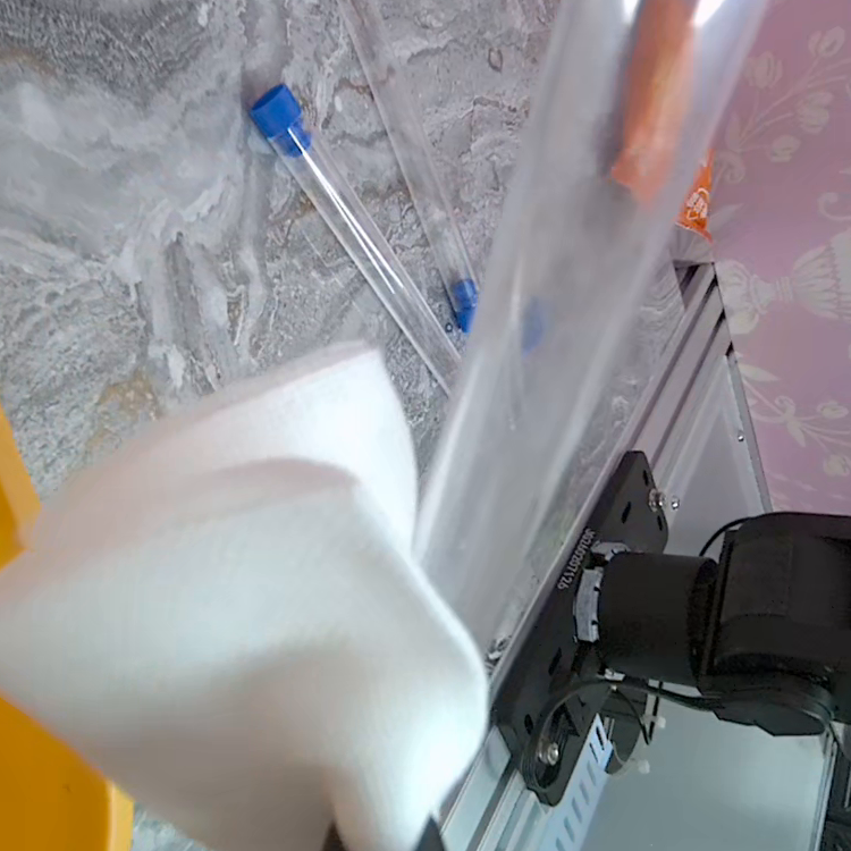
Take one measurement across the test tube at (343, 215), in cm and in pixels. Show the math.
Actual size ≈ 14.2 cm
Endpoints: (264, 94), (453, 383)
Apparent size = √((453 - 264)² + (383 - 94)²) = 345 px
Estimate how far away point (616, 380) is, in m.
0.475
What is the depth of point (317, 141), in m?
0.287
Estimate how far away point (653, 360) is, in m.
0.518
